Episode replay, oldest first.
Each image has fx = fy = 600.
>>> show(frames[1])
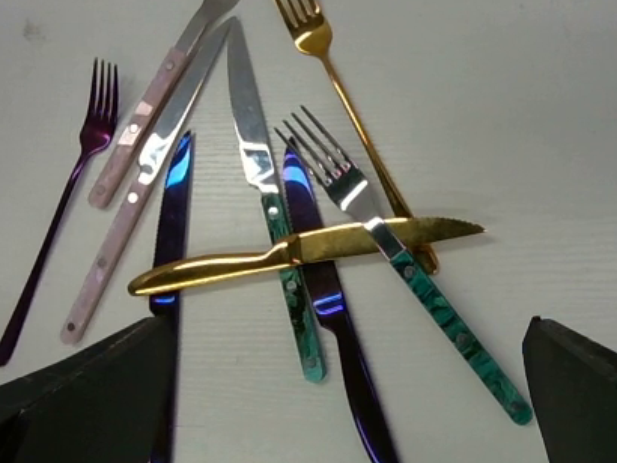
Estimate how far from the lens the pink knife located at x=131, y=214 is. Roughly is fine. ~38 centimetres
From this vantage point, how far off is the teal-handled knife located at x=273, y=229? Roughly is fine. ~36 centimetres
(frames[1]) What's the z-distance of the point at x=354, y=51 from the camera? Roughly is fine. ~36 centimetres
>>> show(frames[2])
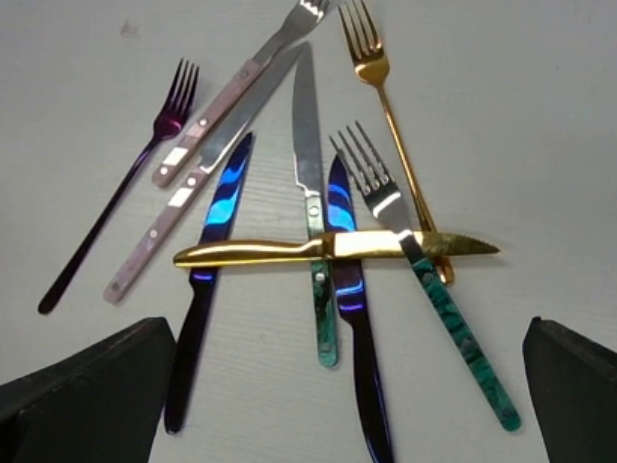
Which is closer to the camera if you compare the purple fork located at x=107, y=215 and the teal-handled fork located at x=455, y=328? The teal-handled fork
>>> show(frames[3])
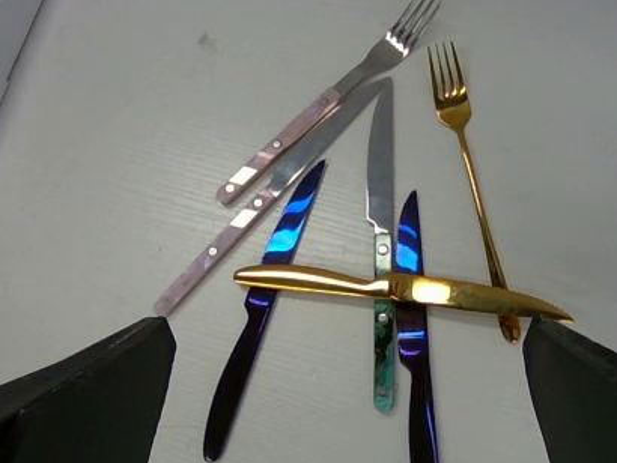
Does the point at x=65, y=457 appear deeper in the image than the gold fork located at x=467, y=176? No
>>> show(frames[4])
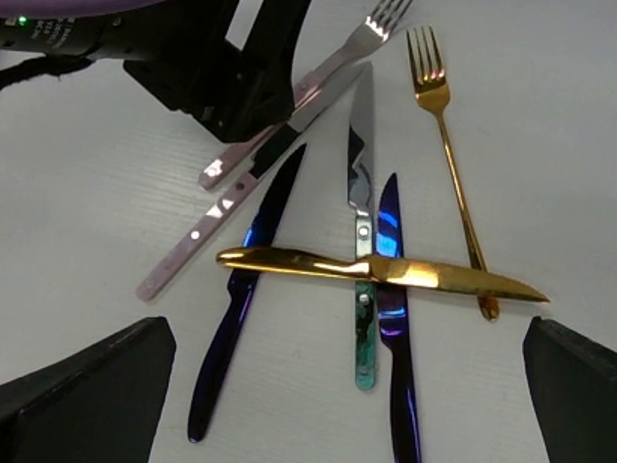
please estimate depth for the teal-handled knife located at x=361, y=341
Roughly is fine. ~37 centimetres
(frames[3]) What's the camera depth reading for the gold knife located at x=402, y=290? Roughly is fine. ~37 centimetres
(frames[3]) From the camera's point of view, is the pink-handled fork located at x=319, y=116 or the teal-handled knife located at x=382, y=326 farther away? The pink-handled fork
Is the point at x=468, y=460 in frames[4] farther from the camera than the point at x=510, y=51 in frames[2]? No
